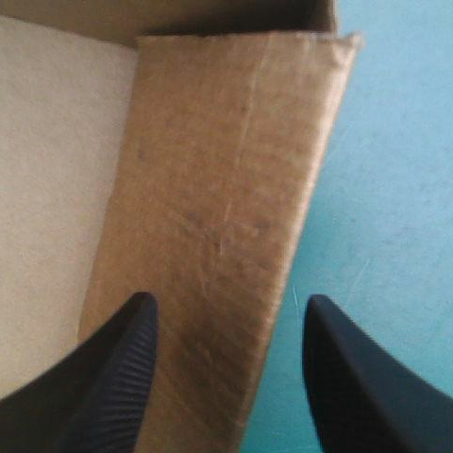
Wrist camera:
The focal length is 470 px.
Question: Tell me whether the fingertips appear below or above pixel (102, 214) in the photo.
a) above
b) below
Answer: b) below

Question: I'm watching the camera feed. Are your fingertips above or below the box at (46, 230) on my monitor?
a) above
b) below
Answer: b) below

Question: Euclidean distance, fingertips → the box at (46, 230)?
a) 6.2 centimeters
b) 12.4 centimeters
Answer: b) 12.4 centimeters

